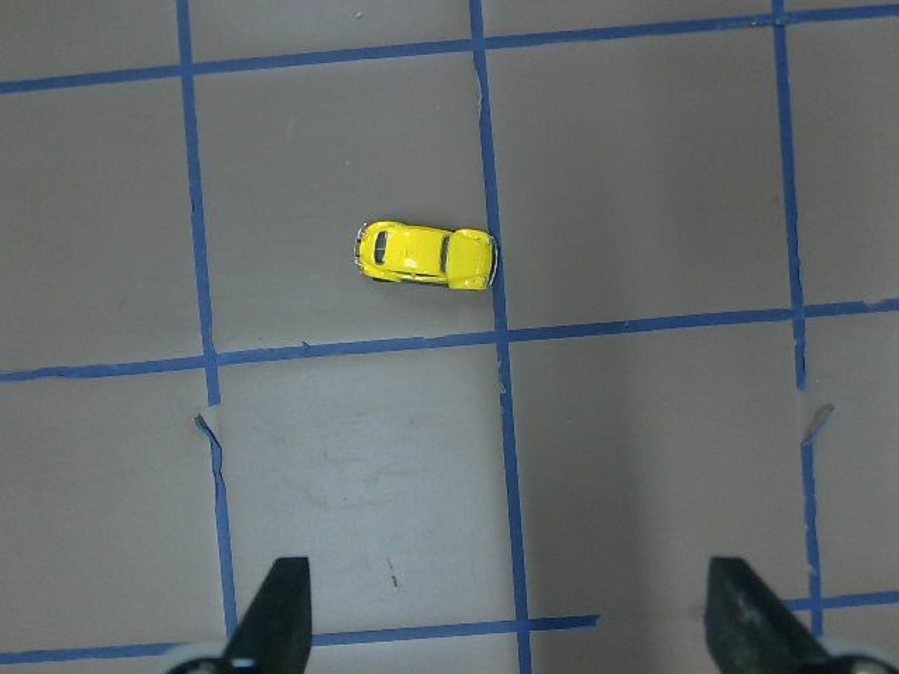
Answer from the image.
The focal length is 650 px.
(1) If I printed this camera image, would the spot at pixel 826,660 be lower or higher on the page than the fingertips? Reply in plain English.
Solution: In the camera image, the spot at pixel 826,660 appears lower than the fingertips.
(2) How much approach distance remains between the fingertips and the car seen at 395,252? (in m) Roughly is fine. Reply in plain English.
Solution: Along the tool axis, the car seen at 395,252 sits beyond the tool tip by 0.35 metres.
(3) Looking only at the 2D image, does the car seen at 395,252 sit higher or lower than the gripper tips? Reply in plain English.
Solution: The car seen at 395,252 is higher in the 2D image.
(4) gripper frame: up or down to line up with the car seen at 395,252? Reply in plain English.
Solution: In the gripper frame, the vertical direction toward the car seen at 395,252 is up.
